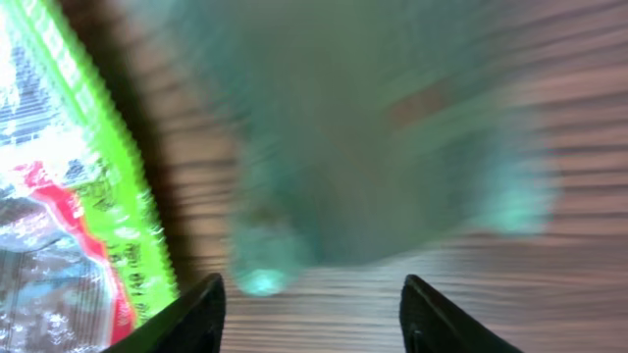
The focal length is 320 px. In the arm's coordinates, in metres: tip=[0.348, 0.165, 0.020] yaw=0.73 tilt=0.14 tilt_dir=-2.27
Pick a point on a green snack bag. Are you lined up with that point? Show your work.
Green snack bag: pixel (88, 283)
Spot straight below the gripper: (321, 234)
Gap right in the picture ≈ -0.092 m
Gap up in the picture ≈ -0.024 m
Picture right, in the arm's axes = (cos(yaw), sin(yaw)) = (cos(0.73), sin(0.73)) = (0.745, 0.667)
Picture up, in the arm's axes = (-sin(yaw), cos(yaw)) = (-0.667, 0.745)
Move = gap right × picture right + gap up × picture up = -0.092 × (0.745, 0.667) + (-0.024) × (-0.667, 0.745) = (-0.053, -0.079) m
Goal = tip + move = (0.348, 0.165) + (-0.053, -0.079) = (0.295, 0.086) m
Distance to move = √((-0.053)² + (-0.079)²) = 0.095 m
Lined up (within 0.02 m)? 0.095 ≥ 0.02, so no
